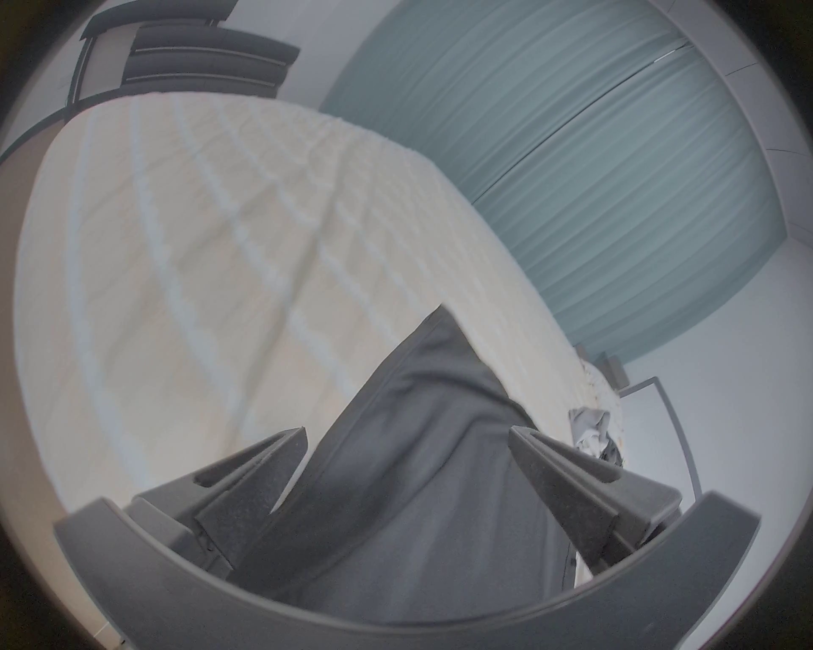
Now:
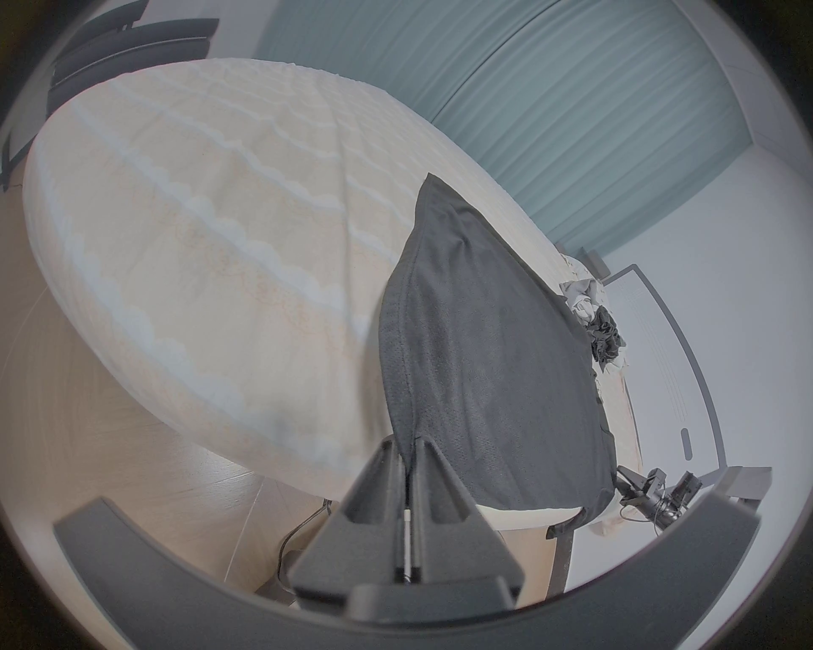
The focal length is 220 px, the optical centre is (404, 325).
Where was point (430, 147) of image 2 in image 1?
[456, 240]
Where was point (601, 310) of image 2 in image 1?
[609, 449]
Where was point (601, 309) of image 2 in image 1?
[609, 447]
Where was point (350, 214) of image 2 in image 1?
[262, 390]
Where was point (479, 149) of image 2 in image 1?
[515, 237]
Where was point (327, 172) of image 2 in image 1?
[262, 311]
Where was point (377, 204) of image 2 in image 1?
[315, 364]
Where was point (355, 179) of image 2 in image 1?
[302, 317]
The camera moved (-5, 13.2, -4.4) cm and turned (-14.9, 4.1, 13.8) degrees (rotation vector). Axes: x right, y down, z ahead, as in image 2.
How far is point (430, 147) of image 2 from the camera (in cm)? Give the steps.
In image 1: (456, 240)
Lens distortion: too large to triangulate
Depth ≈ 52.9 cm
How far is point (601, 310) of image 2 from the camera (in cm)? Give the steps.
In image 1: (609, 449)
Lens distortion: too large to triangulate
Depth ≈ 56.6 cm
